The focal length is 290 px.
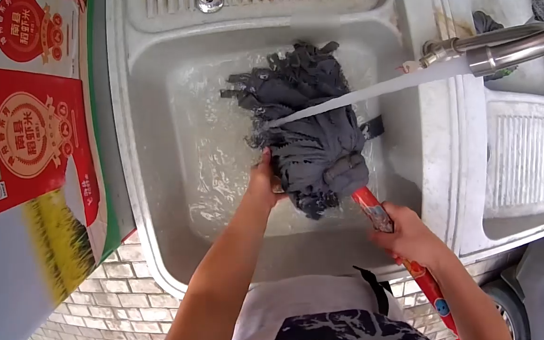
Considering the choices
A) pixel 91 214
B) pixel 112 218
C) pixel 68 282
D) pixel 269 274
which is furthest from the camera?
pixel 269 274

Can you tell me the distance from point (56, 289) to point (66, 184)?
12.3 cm

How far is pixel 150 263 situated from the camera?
1.519 feet

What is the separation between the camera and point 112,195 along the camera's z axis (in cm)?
39.0

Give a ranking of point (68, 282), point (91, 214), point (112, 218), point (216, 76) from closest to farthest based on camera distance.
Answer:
1. point (68, 282)
2. point (91, 214)
3. point (112, 218)
4. point (216, 76)

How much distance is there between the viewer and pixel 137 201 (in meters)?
0.440

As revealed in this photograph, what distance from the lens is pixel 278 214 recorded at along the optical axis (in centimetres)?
64.7

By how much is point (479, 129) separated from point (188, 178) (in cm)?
59.2

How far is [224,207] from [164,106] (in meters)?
0.245

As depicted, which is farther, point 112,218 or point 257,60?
point 257,60

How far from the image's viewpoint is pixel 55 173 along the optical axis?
0.262 metres

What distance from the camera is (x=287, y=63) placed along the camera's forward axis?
0.567 m

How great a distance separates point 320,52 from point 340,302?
47.1cm

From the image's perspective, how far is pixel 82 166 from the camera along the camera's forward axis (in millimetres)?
317

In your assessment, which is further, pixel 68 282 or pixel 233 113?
pixel 233 113

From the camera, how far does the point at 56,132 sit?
26.7 centimetres

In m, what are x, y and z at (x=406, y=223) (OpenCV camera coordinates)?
(0.186, 0.072, 0.367)

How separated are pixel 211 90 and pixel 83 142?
0.311 metres

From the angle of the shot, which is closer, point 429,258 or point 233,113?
point 429,258

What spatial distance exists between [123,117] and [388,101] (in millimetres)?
486

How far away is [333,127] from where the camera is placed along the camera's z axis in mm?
417

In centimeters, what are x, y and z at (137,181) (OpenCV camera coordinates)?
(-21.7, 1.6, 43.5)

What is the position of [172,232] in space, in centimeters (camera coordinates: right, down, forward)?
(-18.4, 11.4, 50.7)
